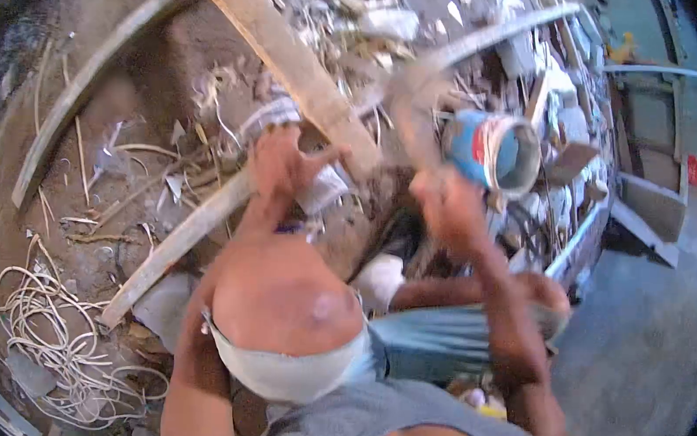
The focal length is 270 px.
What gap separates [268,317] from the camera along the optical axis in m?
0.150

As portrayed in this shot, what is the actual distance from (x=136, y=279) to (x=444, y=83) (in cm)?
83.4

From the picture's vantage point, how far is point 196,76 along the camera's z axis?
1.390 feet

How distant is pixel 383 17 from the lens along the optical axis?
0.490m

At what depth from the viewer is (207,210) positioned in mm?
414

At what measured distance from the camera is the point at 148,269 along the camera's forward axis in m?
0.393

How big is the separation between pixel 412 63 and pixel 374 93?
5.05 inches

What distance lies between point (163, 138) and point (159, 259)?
0.787 feet

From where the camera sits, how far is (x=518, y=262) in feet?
2.672

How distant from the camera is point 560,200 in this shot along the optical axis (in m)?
0.852

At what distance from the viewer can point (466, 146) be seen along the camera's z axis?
0.558 m

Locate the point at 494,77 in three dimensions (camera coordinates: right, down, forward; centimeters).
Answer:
(43.6, -41.4, 63.2)

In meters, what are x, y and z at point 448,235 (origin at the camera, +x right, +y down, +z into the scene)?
(0.130, 0.022, 0.332)

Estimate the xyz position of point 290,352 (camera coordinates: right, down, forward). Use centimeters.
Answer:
(-3.5, 8.4, 15.0)

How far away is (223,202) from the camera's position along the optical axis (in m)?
0.421

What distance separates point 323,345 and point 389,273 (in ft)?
1.486
